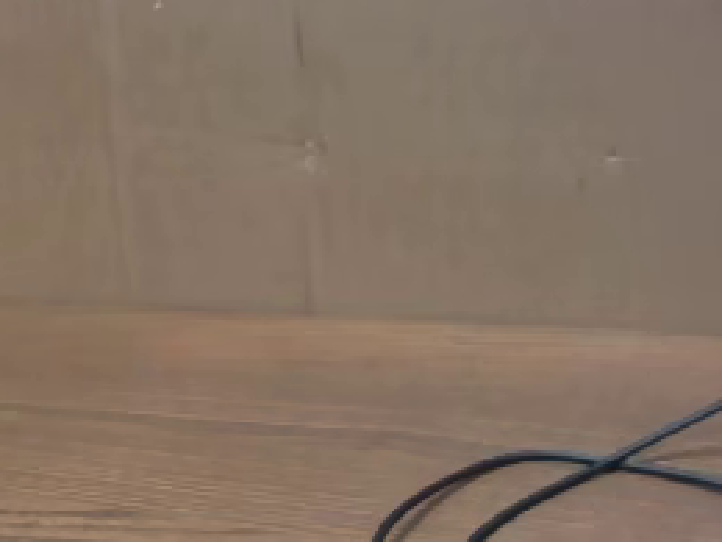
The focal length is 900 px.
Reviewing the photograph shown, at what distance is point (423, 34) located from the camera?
1.943 ft

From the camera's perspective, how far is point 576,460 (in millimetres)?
476

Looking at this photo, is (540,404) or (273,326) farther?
(273,326)

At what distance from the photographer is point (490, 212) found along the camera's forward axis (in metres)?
0.620

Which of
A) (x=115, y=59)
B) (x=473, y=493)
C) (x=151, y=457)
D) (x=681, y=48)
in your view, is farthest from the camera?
(x=115, y=59)

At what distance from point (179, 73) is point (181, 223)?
108mm

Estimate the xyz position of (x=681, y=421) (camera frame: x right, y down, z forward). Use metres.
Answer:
(0.167, 0.081, 0.508)

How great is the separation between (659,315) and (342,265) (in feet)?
0.685

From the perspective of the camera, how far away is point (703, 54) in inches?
22.40

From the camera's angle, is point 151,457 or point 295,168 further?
point 295,168

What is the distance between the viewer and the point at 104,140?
0.653m

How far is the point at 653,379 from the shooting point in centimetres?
56.0

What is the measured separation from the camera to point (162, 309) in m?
0.685

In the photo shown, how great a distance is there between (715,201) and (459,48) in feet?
0.593

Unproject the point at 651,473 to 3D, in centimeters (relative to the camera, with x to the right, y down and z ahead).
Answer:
(14.0, 10.1, 46.6)

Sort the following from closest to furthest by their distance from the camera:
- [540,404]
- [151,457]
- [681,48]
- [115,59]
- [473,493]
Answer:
[473,493], [151,457], [540,404], [681,48], [115,59]

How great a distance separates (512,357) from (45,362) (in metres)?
0.311

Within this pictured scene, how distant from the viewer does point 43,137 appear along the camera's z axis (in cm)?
66.1

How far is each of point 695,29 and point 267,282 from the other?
312mm

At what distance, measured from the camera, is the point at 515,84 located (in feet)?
1.942

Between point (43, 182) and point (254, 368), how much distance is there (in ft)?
0.775

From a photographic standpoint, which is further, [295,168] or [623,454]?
[295,168]

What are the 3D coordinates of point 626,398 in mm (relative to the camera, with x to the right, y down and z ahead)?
(147, 74, 538)
